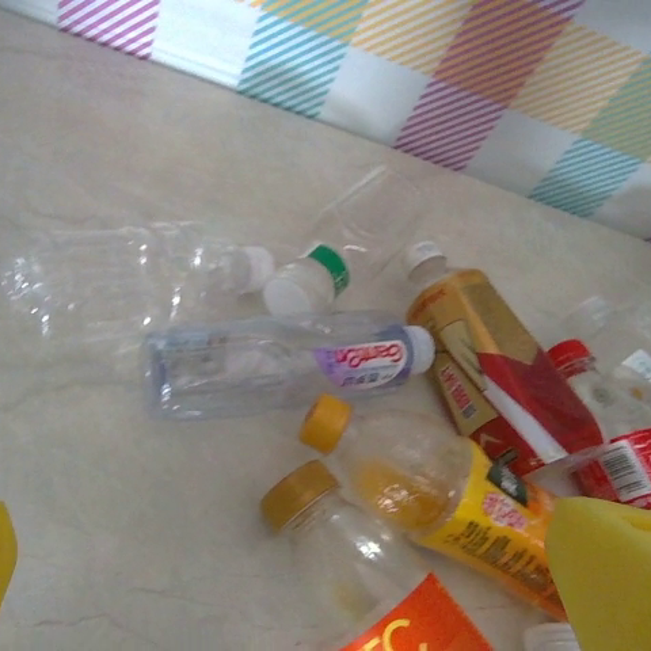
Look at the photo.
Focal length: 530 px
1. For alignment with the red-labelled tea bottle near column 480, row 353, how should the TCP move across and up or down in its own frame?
Right 12.9 cm and down 8.9 cm
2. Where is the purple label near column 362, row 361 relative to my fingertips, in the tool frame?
Right 4.9 cm, down 7.9 cm and forward 19.7 cm
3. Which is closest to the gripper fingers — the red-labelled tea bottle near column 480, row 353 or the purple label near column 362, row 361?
The purple label
